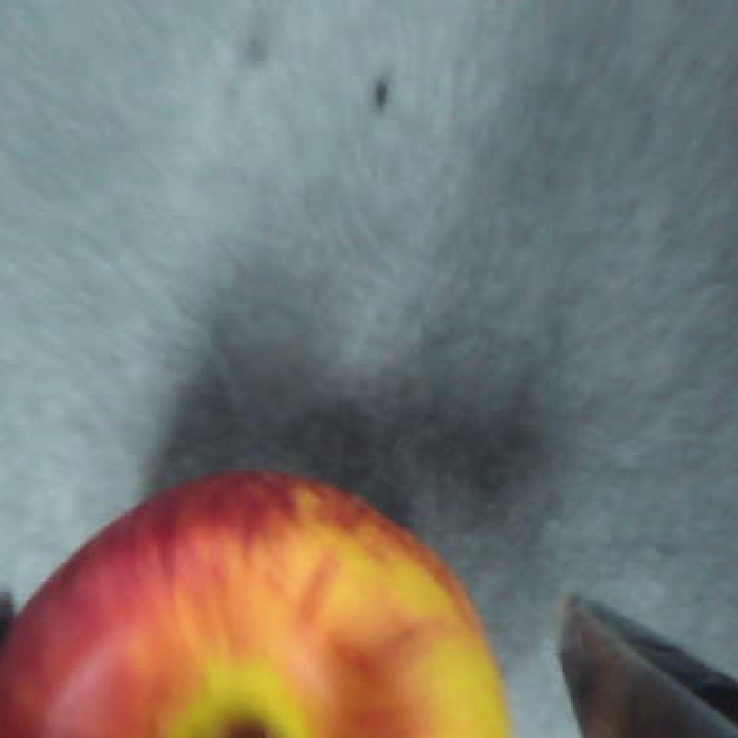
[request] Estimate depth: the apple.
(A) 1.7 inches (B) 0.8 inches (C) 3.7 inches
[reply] C
